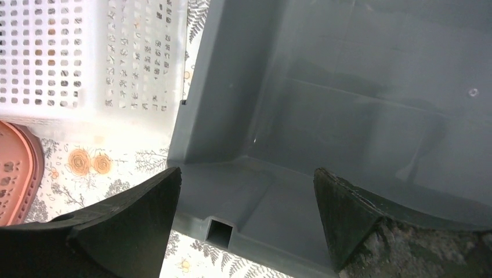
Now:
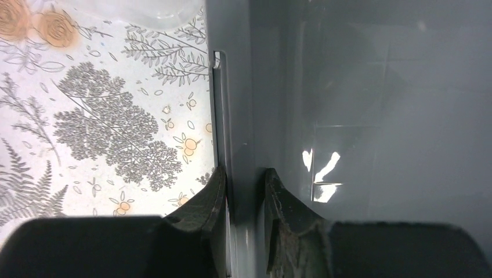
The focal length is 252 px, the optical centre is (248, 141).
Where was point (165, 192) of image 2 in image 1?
[171, 259]
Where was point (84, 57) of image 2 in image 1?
[116, 176]
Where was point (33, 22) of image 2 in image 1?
[91, 163]
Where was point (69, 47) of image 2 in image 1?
[108, 172]
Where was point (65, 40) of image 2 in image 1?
[106, 169]
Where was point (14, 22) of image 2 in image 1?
[83, 165]
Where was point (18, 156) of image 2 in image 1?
hidden
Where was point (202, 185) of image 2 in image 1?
[195, 249]
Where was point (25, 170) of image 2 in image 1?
hidden
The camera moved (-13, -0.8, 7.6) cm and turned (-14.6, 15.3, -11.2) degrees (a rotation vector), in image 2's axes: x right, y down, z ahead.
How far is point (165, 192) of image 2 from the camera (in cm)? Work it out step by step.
In image 1: (171, 259)
Lens distortion: small
Corrected for the turn = (171, 259) rotated by (14.6, -15.3, 11.2) degrees = (81, 174)
Shift in x = 81 - 165 = -84 px
Pixels from centre = 81 - 248 = -167 px
Depth = (focal length * move right - pixels from centre * move ahead) / shift = (252 * (-13) - (-167) * 7.6) / (-84) = (-3276 - (-1269.2)) / (-84) = -2006.8 / (-84) = 23.9 cm
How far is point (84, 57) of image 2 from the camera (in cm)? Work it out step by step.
In image 1: (116, 176)
Lens distortion: small
Corrected for the turn = (116, 176) rotated by (14.6, -15.3, 11.2) degrees = (13, 72)
Shift in x = 13 - 84 = -71 px
Pixels from centre = 13 - 248 = -235 px
Depth = (focal length * move right - pixels from centre * move ahead) / shift = (252 * (-13) - (-235) * 7.6) / (-71) = (-3276 - (-1786)) / (-71) = -1490 / (-71) = 21.0 cm
